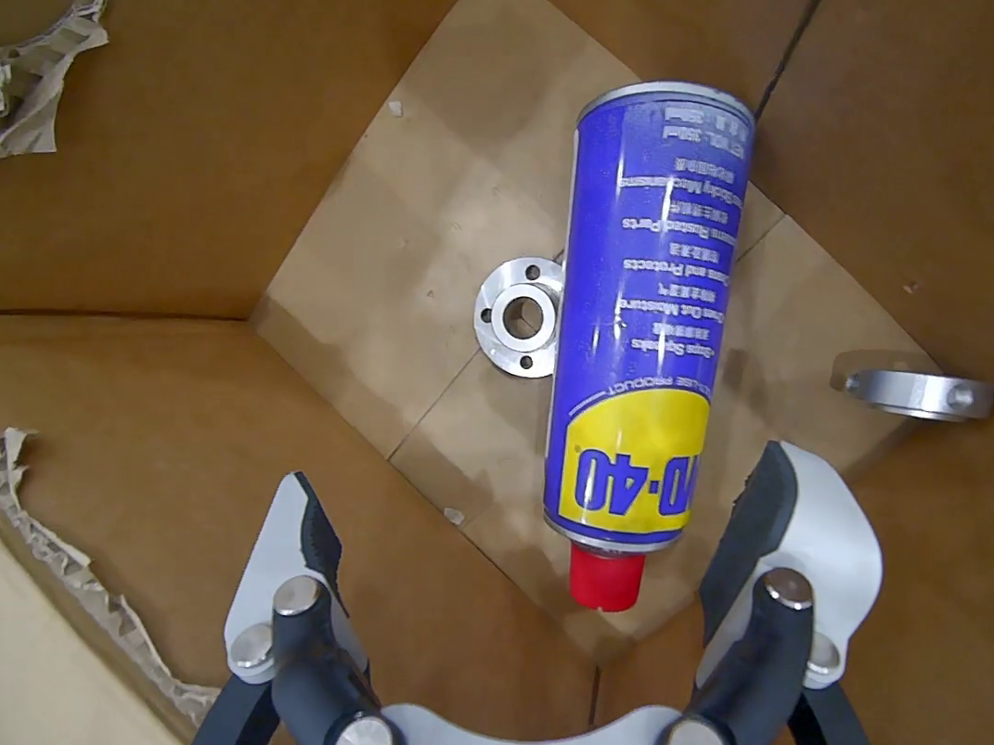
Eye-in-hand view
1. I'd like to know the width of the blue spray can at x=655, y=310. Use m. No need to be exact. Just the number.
0.06
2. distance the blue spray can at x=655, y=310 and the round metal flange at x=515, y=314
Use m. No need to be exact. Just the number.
0.09
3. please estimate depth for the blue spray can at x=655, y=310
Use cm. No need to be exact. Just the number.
15
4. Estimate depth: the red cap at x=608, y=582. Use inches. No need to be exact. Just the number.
8
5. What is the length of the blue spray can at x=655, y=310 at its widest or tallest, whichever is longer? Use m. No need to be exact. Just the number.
0.20
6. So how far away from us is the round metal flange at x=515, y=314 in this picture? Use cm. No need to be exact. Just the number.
22
